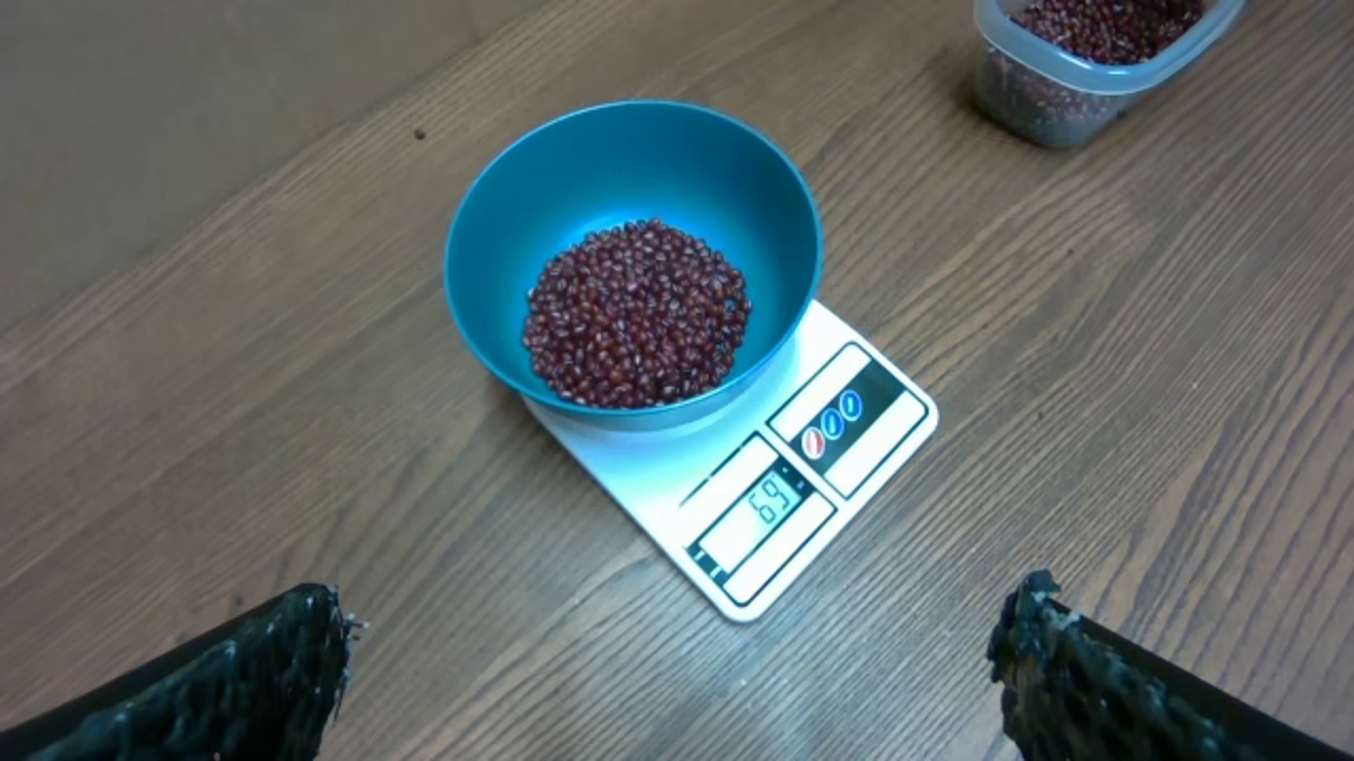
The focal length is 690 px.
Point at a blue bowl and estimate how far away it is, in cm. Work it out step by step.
Position in the image: (637, 159)
Edge pixels: (520, 390), (746, 126)
Size in the image = sqrt((746 - 520)**2 + (390 - 126)**2) = 348 px
True size ~ 16.5 cm
Depth = focal length * true size / size in the image = 690 * 16.5 / 348 = 32.7 cm
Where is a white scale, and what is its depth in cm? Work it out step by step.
Position in the image: (741, 485)
Edge pixels: (633, 517), (834, 317)
Size in the image = sqrt((834 - 633)**2 + (517 - 317)**2) = 284 px
True size ~ 14.9 cm
Depth = focal length * true size / size in the image = 690 * 14.9 / 284 = 36.2 cm
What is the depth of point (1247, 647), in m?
0.31
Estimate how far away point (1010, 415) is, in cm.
36.4
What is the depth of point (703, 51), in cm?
49.7
